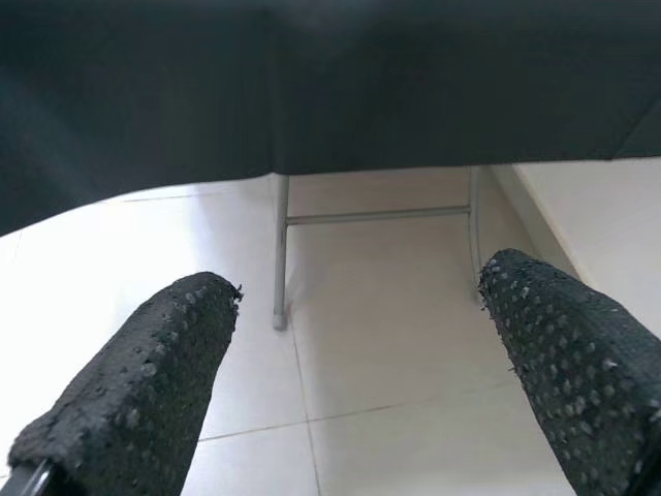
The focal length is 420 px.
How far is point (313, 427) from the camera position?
79.7 cm

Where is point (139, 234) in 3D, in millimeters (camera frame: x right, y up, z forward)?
(-450, 28, 972)

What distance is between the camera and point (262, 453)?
0.764 metres

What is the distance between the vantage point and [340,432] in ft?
2.622

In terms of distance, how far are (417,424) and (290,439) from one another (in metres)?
0.248

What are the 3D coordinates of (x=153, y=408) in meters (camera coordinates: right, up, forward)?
(-0.026, -0.024, 0.061)

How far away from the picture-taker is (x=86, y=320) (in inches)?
33.58

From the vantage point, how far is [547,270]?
8.7 centimetres

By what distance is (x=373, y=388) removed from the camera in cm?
84.9

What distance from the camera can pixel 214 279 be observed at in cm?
10.3

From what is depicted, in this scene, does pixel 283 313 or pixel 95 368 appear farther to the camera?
pixel 283 313

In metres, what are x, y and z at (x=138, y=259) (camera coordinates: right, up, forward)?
(-0.436, -0.030, 0.937)

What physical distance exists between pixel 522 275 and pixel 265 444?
791mm

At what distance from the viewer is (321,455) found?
0.775m

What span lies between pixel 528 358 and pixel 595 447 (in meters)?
0.019

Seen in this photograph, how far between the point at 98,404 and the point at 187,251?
37.62 inches

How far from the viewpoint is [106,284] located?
2.948 ft

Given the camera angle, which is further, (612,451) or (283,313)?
(283,313)

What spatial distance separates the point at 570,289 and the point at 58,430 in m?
0.083

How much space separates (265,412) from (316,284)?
0.956 feet

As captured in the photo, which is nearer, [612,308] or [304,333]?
[612,308]
